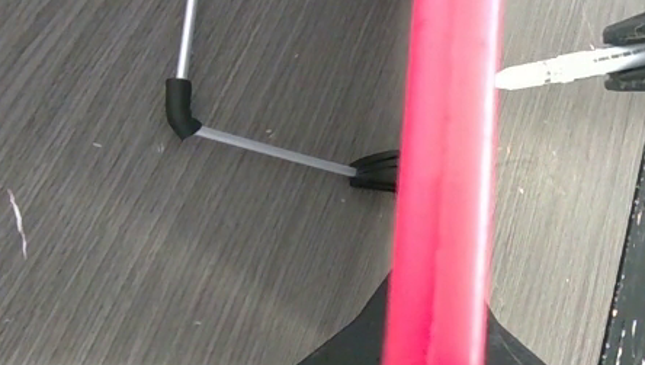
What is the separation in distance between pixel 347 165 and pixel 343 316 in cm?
8.0

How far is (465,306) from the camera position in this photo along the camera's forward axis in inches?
2.37

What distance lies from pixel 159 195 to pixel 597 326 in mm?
334

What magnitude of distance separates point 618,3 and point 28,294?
49.6 cm

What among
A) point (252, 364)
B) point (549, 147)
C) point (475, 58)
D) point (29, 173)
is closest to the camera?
point (475, 58)

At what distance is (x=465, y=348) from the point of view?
58 mm

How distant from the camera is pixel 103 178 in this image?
0.276 meters

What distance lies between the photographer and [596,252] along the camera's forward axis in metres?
0.457

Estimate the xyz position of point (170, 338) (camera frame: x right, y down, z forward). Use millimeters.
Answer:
(-63, 67, 281)

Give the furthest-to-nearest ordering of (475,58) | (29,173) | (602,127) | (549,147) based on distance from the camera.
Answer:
(602,127) → (549,147) → (29,173) → (475,58)

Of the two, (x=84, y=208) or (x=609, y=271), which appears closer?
(x=84, y=208)

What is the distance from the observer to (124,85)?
286 millimetres

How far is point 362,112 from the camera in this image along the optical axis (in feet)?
1.154

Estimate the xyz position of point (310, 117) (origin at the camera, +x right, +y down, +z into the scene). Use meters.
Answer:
(-0.005, -0.034, 0.334)

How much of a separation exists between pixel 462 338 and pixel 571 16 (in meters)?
0.482

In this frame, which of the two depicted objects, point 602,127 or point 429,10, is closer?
point 429,10

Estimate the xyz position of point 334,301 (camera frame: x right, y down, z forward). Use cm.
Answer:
(0.7, 6.2, 32.6)

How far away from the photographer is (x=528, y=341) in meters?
0.401

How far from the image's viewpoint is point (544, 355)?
40.7cm

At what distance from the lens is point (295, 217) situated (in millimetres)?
321

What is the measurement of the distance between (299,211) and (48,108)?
0.385 ft

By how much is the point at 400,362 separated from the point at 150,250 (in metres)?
0.236

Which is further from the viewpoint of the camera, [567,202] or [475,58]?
[567,202]
